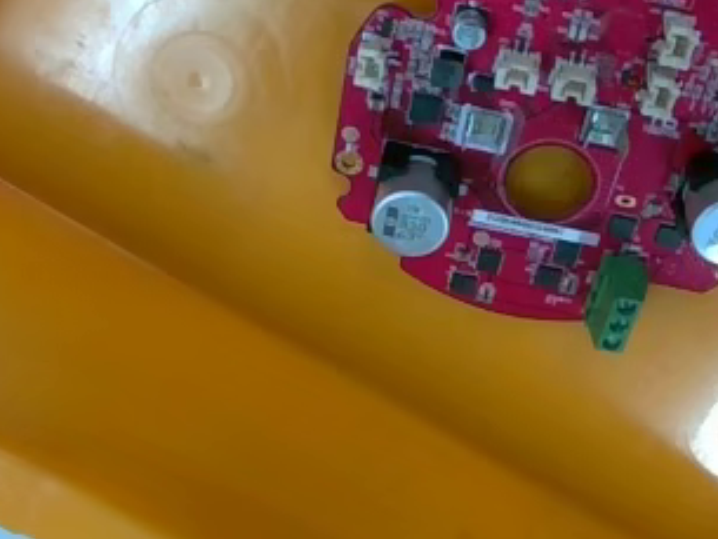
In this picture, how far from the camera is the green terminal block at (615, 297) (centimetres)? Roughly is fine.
19cm
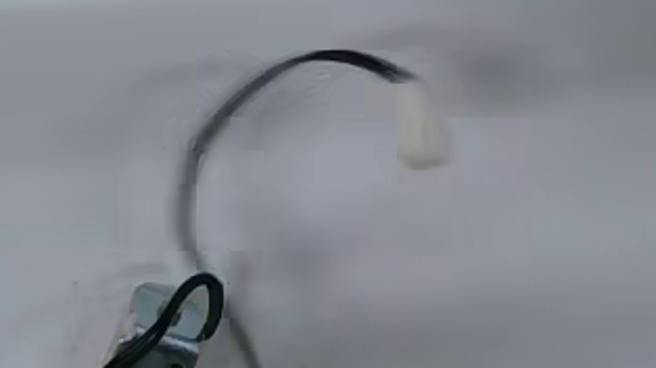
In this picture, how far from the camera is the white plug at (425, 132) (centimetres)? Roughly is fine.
11cm
